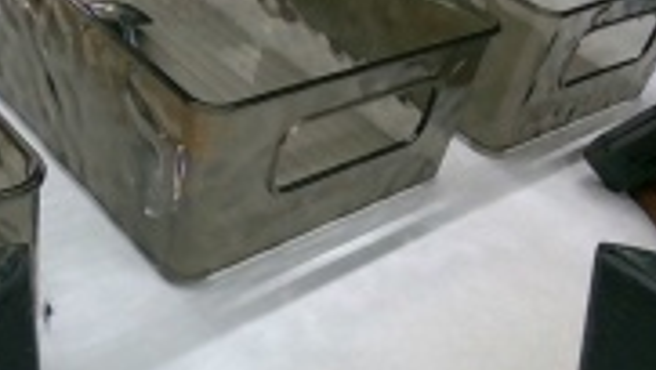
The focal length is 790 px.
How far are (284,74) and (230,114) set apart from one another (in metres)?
0.17

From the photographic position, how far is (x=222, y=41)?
1.388 feet

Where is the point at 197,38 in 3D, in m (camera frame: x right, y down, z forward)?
(-0.070, -0.078, 0.420)

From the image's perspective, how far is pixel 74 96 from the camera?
0.941 feet

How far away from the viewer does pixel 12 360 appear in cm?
8.4

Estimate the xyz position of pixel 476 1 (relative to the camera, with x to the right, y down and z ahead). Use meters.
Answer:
(0.066, -0.083, 0.371)

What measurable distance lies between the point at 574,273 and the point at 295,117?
0.485 feet

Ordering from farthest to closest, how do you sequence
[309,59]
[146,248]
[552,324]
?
[309,59]
[552,324]
[146,248]

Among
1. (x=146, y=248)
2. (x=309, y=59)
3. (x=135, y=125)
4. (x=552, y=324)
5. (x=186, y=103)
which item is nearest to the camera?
(x=186, y=103)

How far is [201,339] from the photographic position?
0.852 feet

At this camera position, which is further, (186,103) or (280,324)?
(280,324)

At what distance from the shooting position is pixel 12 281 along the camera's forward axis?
8.4 cm

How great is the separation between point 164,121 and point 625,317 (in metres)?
0.18

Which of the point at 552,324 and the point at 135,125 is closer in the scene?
the point at 135,125

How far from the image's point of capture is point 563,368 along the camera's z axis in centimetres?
28.9

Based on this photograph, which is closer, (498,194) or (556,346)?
(556,346)

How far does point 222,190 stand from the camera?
0.845 feet

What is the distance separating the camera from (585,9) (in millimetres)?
363

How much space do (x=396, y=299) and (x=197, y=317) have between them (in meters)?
0.08

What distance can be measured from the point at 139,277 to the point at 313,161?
0.342ft

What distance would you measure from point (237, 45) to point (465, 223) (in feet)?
0.53

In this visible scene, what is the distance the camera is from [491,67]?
37.9 centimetres

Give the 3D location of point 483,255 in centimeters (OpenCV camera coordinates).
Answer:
(6.3, 3.0, 33.2)
